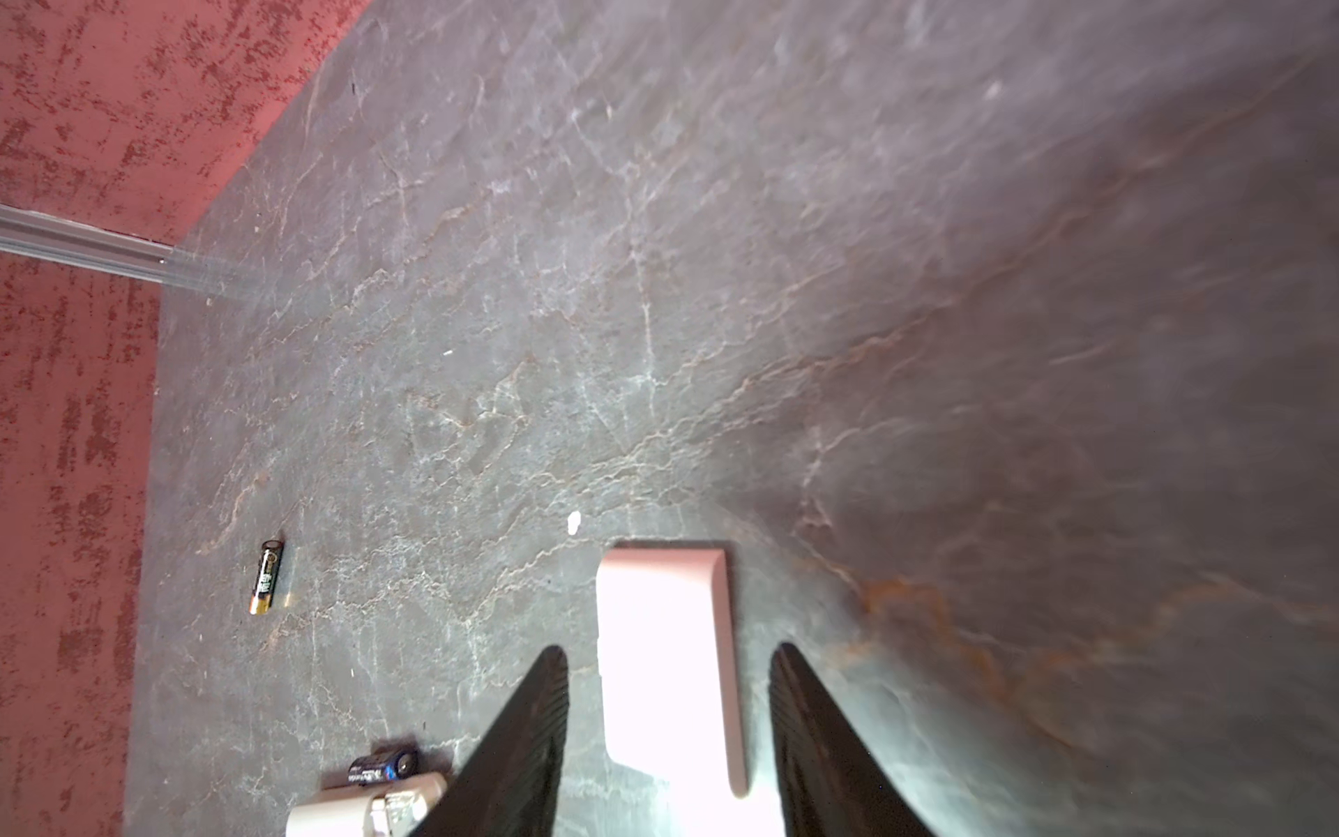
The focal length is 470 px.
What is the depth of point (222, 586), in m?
0.358
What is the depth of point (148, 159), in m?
0.437
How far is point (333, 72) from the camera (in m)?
0.300
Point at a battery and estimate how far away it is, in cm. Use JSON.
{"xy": [272, 547], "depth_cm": 29.1}
